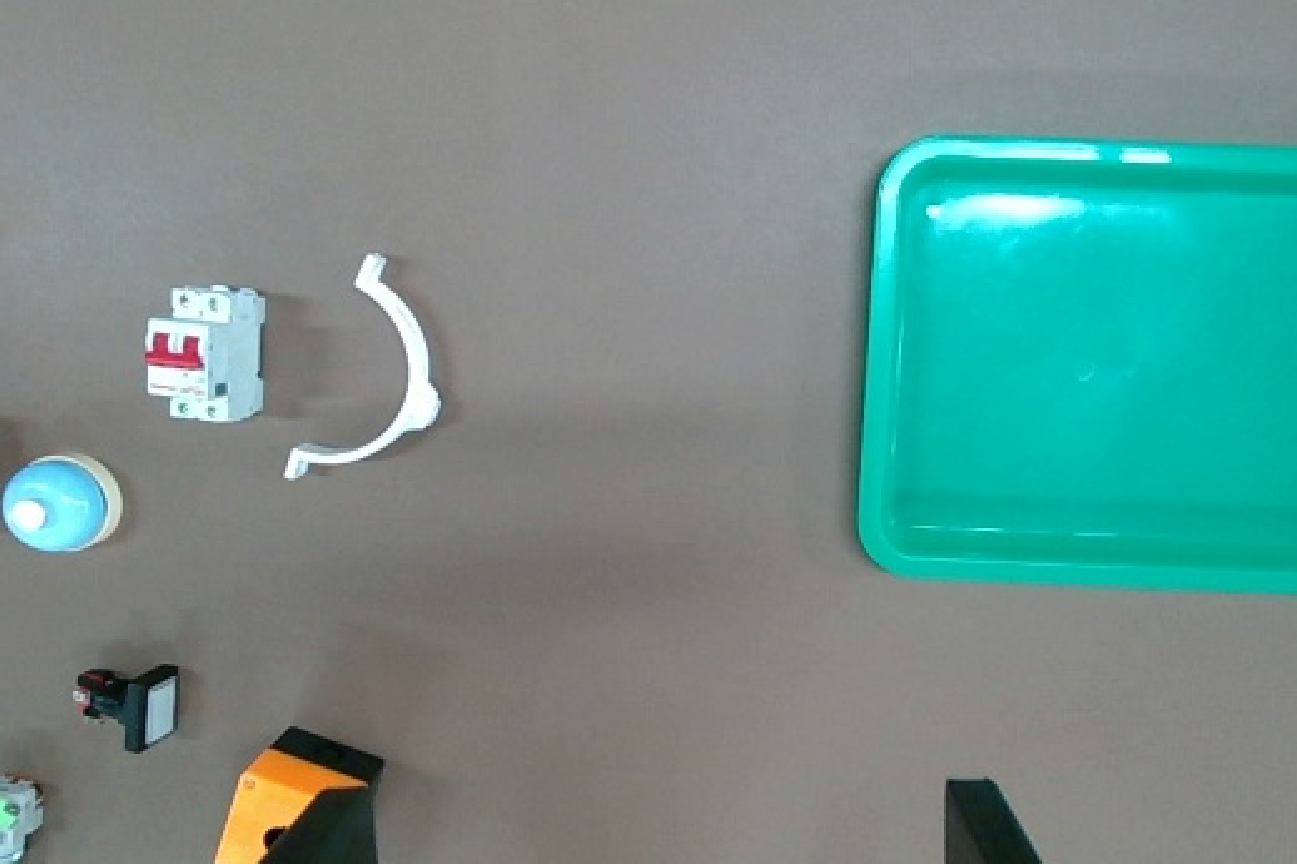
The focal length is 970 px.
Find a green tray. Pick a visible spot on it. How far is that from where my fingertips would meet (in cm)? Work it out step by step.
Where the fingertips would meet: at (660, 800), depth ≈ 16.4 cm
Green tray: at (1155, 354), depth ≈ 59.4 cm
Forward = object depth - fingertip depth = 59.4 - 16.4 = 43.0 cm
Right of the fingertips ≈ 27.6 cm
Down from the fingertips ≈ -11.7 cm
Straight-line distance = √(forward² + right² + down²) = √(43.0² + 27.6² + (-11.7)²) = 52.4 cm
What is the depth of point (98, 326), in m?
0.614
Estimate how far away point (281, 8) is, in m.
0.574
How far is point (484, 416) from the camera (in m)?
0.616
